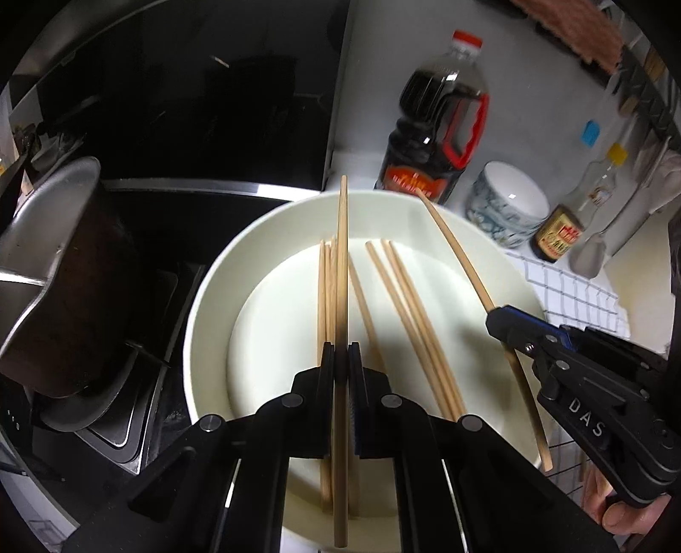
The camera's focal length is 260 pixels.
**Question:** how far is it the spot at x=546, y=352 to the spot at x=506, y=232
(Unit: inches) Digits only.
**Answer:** 10.1

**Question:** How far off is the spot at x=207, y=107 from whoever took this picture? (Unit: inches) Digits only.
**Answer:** 9.2

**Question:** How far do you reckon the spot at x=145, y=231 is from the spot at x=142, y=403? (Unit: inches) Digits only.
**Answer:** 9.1

